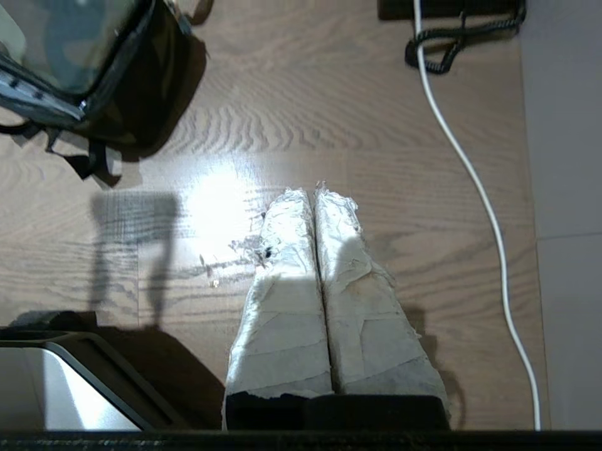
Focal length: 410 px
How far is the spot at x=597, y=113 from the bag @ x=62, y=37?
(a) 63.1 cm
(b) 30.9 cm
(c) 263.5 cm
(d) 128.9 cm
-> a
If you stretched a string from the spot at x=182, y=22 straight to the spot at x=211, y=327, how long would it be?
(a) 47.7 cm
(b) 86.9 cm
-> a
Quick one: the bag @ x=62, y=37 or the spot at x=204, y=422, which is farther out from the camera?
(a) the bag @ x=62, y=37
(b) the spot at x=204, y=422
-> b
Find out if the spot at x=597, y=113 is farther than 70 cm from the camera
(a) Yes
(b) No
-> b
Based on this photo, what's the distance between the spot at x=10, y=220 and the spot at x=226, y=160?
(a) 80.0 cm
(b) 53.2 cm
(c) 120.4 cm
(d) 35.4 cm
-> d
